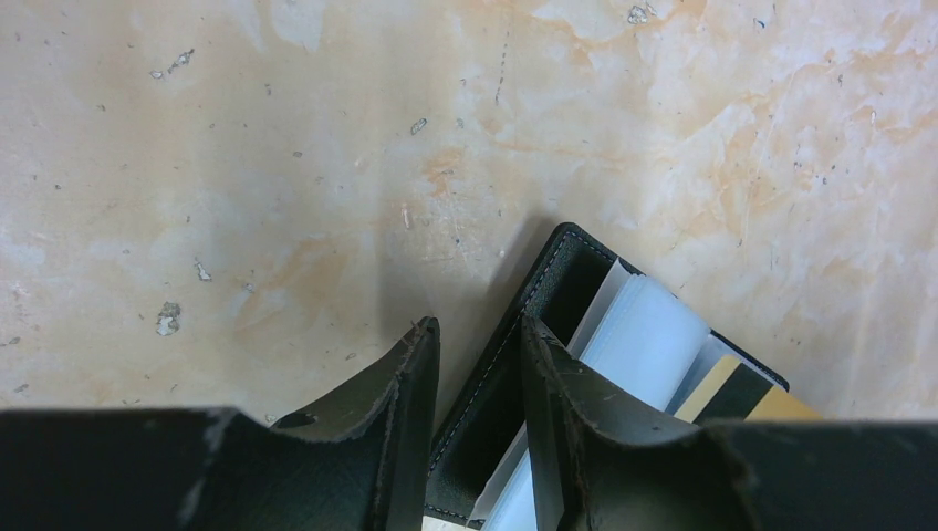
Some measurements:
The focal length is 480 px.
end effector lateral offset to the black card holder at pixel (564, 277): Right 3 cm
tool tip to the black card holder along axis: 2 cm
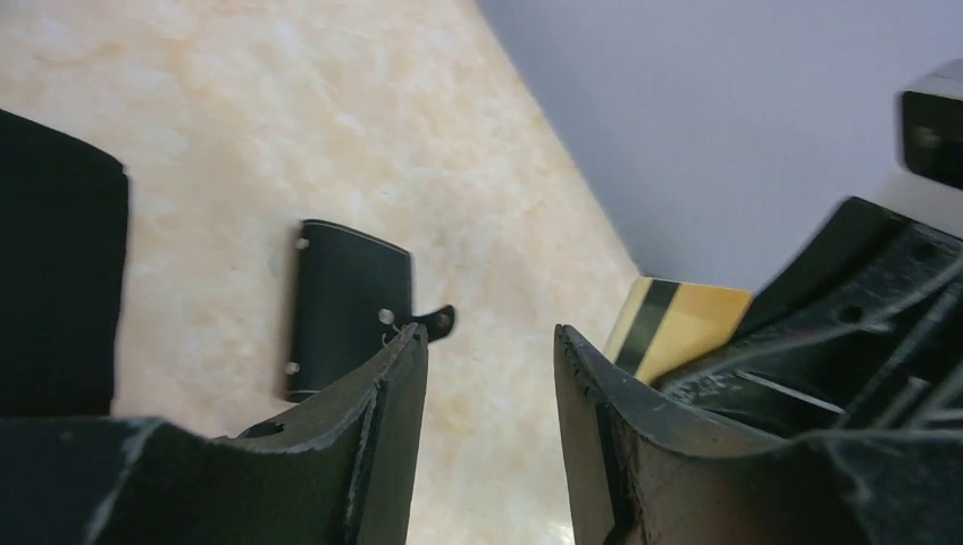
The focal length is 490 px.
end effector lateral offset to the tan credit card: Right 7 cm
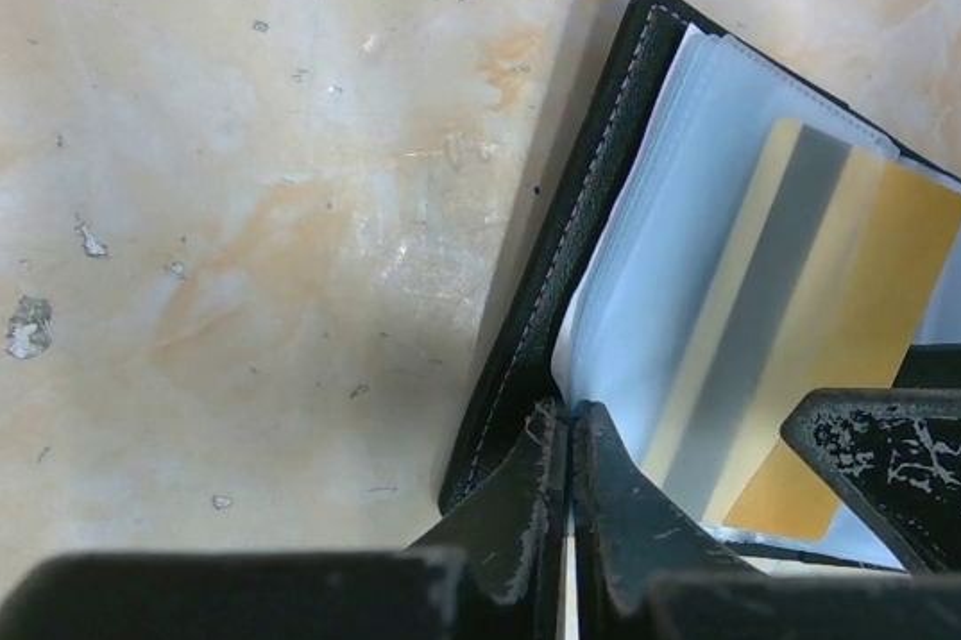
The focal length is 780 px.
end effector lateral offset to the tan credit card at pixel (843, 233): Right 6 cm
